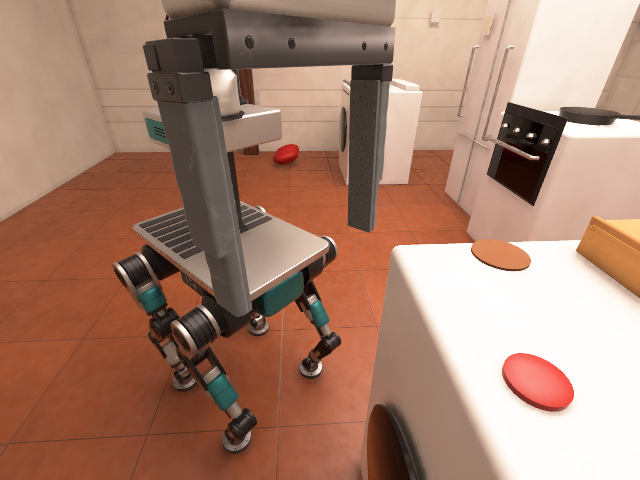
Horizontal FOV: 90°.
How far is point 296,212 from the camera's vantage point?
2643 mm

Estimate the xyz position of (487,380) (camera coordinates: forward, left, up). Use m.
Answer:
(0.374, -0.195, -0.164)

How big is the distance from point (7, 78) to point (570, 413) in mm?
3803

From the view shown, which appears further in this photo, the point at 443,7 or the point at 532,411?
the point at 443,7

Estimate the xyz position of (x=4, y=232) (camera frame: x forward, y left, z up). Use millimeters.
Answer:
(2316, 2273, 54)

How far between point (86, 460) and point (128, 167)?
321.1cm

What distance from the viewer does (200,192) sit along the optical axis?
5.84 inches

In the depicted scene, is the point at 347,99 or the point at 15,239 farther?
the point at 347,99

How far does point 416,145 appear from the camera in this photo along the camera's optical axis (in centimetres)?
423.6

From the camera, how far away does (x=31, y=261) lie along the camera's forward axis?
6.613 ft

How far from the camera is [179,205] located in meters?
2.73

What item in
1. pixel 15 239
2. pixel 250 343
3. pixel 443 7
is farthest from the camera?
pixel 443 7

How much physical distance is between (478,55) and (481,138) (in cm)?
62.9

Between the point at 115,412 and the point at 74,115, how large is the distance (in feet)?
10.96

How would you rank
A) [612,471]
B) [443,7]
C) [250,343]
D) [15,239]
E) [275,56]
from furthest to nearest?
[443,7], [15,239], [250,343], [612,471], [275,56]

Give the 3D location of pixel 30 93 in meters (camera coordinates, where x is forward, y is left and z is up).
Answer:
(2.758, 2.484, 1.257)

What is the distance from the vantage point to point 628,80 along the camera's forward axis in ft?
12.47

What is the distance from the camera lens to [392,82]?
10.240ft

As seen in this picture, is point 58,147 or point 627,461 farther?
point 58,147

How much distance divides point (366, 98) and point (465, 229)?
2.44m

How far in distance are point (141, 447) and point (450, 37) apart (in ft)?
14.54

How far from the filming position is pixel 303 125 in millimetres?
4008

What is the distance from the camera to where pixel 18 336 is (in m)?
1.50
